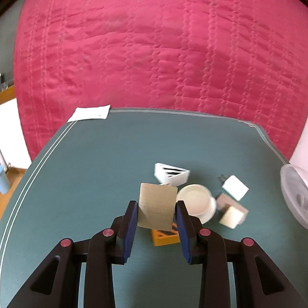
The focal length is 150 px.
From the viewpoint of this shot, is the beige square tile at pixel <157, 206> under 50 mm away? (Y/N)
N
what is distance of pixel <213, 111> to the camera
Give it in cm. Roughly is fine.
57
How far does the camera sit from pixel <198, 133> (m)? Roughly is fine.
0.41
